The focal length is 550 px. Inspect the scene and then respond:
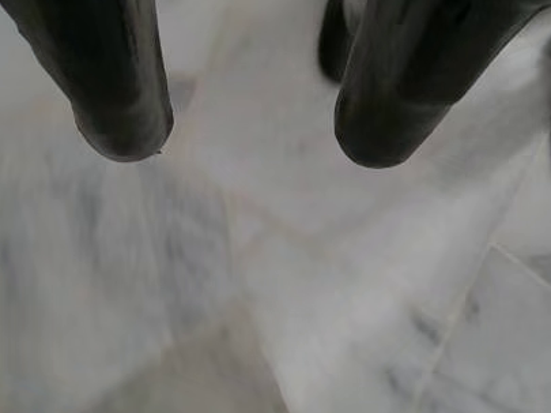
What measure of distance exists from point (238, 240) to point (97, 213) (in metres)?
0.171

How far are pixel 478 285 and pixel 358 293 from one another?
0.137 metres

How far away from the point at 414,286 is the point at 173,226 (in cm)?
28.9

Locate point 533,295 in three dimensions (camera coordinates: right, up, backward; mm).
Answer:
(297, -101, -656)

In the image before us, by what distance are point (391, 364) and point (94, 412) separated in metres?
0.361

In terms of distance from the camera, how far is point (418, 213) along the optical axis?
64.6cm

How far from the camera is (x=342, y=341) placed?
0.667 metres

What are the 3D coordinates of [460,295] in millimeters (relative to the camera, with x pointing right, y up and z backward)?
(213, -101, -654)

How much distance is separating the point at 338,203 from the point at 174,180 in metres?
0.195

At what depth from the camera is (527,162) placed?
2.204 ft

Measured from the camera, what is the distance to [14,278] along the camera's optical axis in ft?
2.143

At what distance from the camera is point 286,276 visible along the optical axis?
2.150 feet

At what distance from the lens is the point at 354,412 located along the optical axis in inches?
26.37

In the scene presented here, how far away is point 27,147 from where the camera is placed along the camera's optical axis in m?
0.638

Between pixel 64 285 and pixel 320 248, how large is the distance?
0.308m

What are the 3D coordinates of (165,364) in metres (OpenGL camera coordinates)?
(-0.132, -0.188, -0.665)

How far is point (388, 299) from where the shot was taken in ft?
2.153

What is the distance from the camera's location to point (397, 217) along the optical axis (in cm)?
64.7
